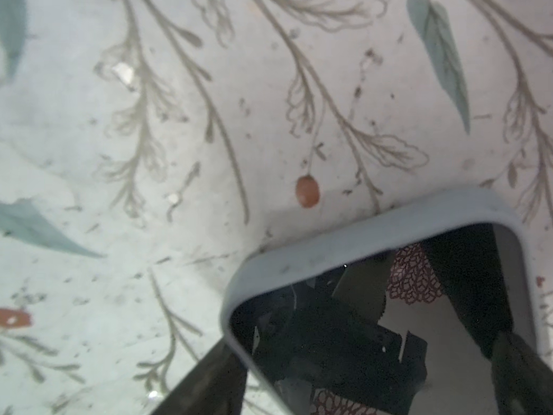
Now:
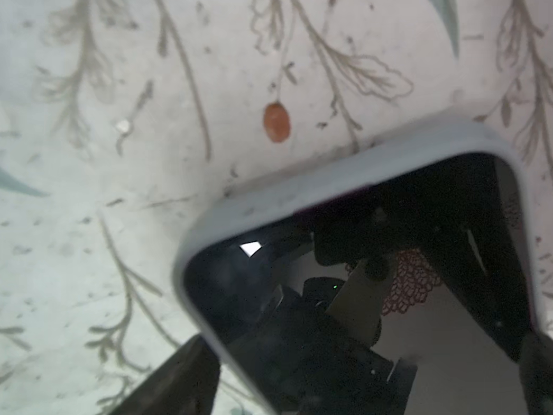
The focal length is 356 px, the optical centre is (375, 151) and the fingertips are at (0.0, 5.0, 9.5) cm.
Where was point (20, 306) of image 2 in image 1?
[77, 347]
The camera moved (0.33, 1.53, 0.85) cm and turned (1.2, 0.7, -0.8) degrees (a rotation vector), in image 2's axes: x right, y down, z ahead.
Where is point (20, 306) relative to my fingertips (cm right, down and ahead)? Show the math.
Same point in image 1: (77, 347)
Lens distortion: small, but non-square pixels can throw off triangulation
Depth by eye ≈ 8.3 cm
Right of the camera ≈ -8.3 cm
Down from the camera ≈ 3.4 cm
From the fingertips = (right, down, depth) - fingertips = (-8.3, 3.4, 8.3) - (0.0, 5.0, 9.5) = (-8.3, -1.6, -1.2) cm
Is that point where the fingertips would close? no
